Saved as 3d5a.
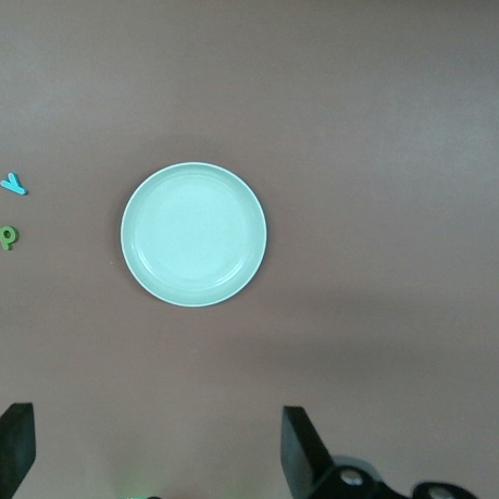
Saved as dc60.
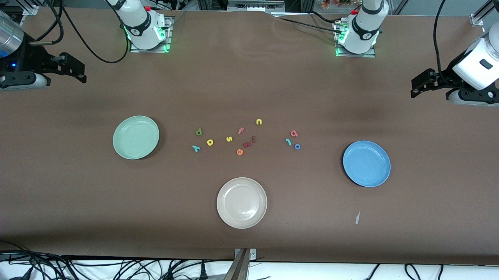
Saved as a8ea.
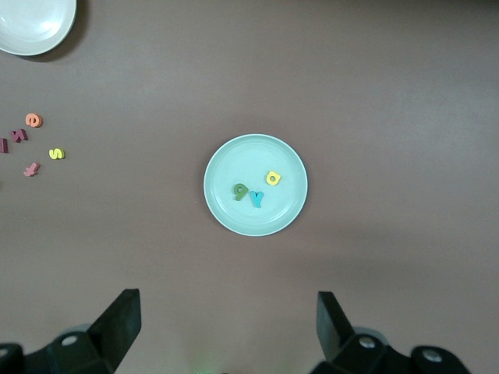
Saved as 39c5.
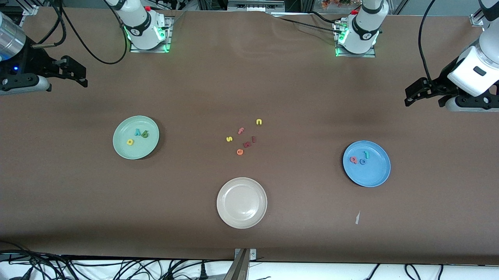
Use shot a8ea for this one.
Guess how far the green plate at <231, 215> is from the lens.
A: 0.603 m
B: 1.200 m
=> A
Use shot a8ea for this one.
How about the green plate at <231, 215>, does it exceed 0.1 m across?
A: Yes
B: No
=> A
